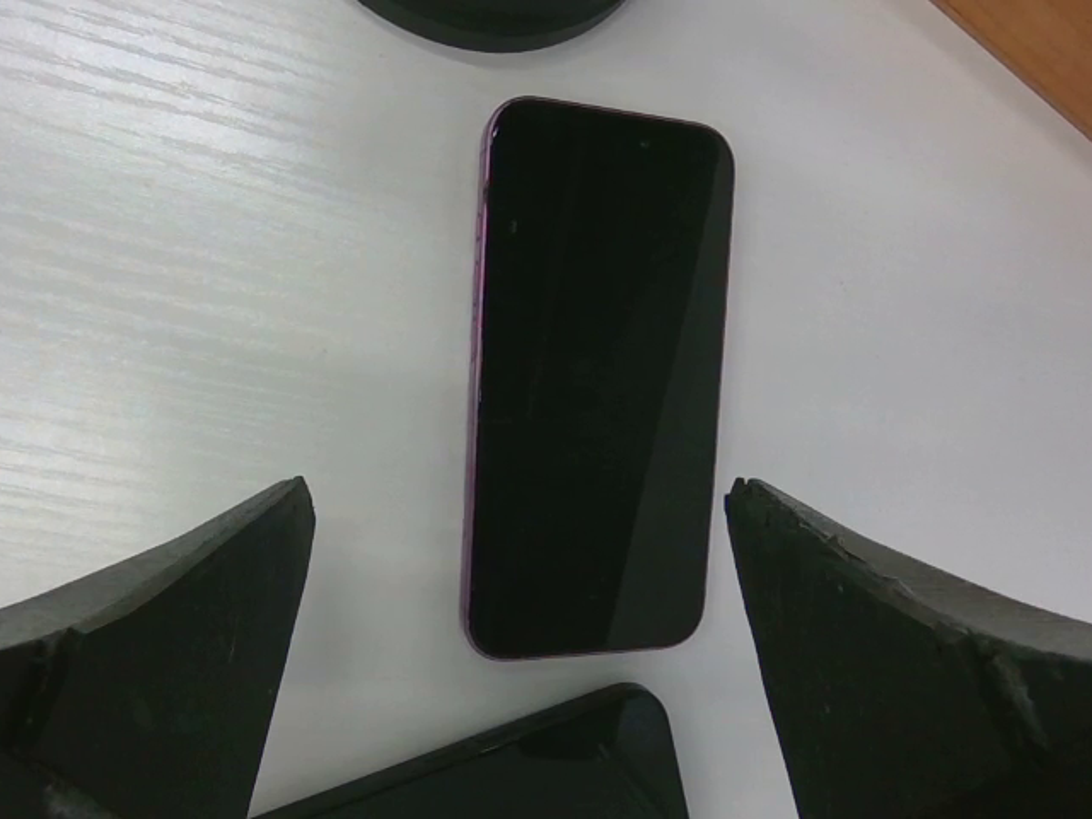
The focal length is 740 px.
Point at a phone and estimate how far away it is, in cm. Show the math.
Position in the image: (592, 374)
Endpoints: (577, 653), (613, 110)
Size in the image = sqrt((613 - 577)**2 + (653 - 110)**2) = 544 px
Physical size ~ 14.6 cm
Depth = focal length * physical size / size in the image = 740 * 14.6 / 544 = 19.9 cm
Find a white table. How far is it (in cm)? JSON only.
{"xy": [63, 256], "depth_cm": 16.4}
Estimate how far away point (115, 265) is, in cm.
16.8
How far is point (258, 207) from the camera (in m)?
0.176
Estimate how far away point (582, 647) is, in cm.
20.2
